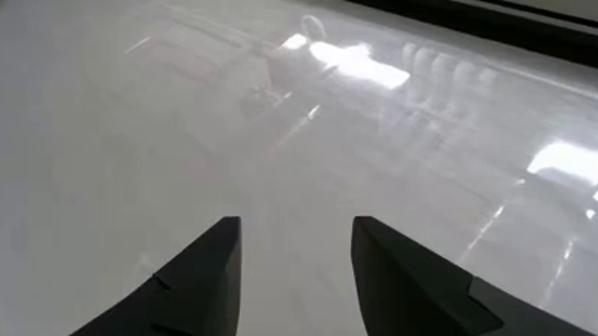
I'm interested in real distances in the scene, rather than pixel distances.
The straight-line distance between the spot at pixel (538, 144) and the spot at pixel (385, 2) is 5.7 inches.
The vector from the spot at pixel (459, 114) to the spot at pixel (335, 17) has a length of 4.7 inches.
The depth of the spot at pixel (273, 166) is 9.2 inches.
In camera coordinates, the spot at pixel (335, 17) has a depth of 12.7 inches.
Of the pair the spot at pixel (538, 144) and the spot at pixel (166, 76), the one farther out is the spot at pixel (166, 76).
